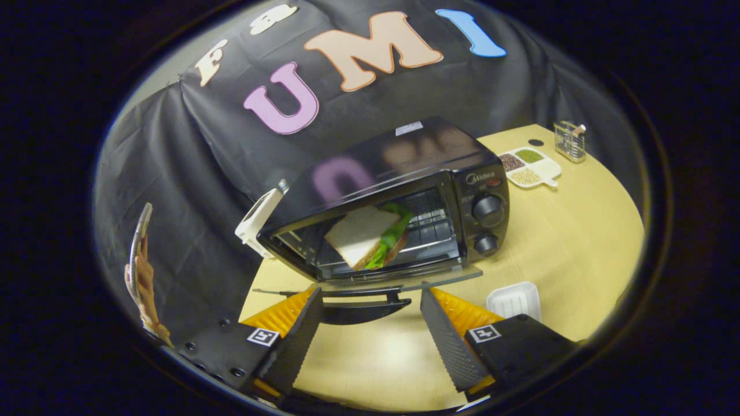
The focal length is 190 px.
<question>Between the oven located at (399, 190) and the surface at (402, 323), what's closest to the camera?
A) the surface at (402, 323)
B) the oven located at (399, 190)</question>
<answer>B) the oven located at (399, 190)</answer>
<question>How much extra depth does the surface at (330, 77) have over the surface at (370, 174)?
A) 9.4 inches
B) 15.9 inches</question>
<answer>A) 9.4 inches</answer>
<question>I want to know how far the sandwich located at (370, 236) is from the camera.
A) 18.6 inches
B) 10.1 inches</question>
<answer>B) 10.1 inches</answer>
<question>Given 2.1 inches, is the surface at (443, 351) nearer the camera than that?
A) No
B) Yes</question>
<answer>A) No</answer>
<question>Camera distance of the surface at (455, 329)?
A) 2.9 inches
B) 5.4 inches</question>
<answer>A) 2.9 inches</answer>
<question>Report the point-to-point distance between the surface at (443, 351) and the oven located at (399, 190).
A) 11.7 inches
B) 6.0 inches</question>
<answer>B) 6.0 inches</answer>
